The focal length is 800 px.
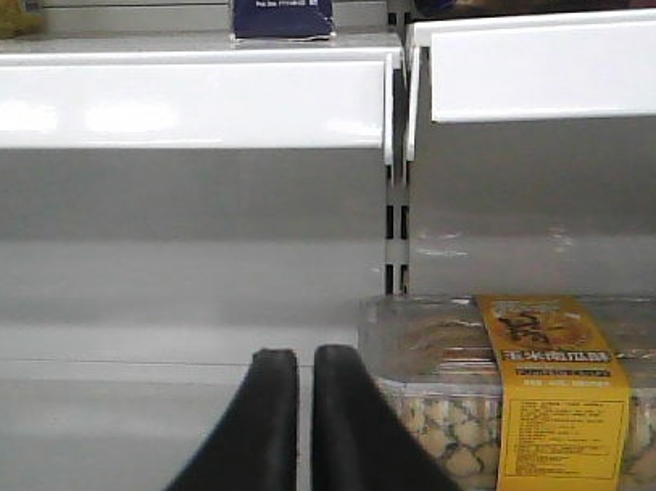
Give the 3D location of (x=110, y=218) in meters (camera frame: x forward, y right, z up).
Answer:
(0.642, -0.177, 0.022)

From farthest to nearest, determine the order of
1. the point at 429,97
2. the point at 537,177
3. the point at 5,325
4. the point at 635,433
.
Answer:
the point at 5,325, the point at 537,177, the point at 635,433, the point at 429,97

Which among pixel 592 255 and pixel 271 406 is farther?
pixel 592 255

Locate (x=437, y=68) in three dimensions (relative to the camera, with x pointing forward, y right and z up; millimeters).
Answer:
(242, 33, 54)

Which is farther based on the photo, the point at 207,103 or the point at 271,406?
the point at 207,103

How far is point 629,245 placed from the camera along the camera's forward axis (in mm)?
611

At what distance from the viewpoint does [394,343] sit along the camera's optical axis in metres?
0.551

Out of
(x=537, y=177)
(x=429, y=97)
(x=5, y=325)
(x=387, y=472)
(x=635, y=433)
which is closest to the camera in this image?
(x=387, y=472)

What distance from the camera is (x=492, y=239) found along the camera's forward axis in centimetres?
62.0

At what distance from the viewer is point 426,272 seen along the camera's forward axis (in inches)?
24.91

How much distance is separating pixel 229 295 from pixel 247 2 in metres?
0.361

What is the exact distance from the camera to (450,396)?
1.620ft

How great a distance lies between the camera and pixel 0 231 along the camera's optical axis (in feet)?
2.148

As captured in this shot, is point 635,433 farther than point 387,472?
Yes

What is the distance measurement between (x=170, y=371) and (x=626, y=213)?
0.385 m

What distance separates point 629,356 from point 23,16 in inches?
18.23

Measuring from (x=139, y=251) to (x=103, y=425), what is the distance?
13.8cm

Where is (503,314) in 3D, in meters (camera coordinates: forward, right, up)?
(0.575, 0.125, -0.049)

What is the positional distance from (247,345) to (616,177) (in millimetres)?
317

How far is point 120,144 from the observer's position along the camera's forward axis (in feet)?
0.857

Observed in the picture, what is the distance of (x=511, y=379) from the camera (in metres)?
0.481

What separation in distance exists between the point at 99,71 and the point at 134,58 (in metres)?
0.012

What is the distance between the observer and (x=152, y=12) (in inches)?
23.39
